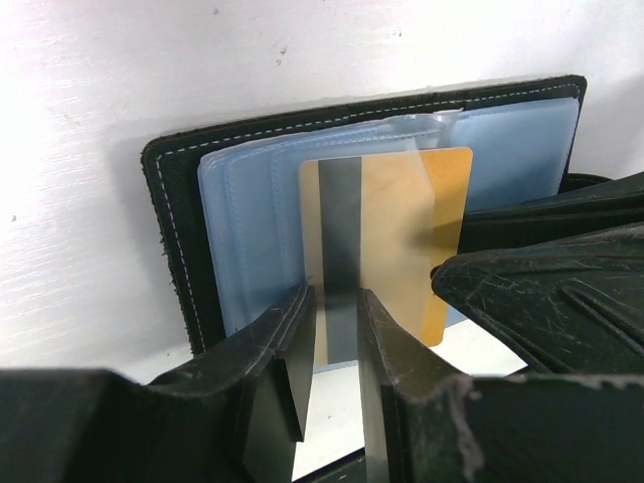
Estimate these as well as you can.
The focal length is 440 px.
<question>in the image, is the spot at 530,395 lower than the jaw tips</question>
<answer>Yes.</answer>
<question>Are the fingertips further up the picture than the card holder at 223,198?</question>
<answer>No.</answer>
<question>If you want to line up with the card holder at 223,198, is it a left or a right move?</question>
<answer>Left.</answer>
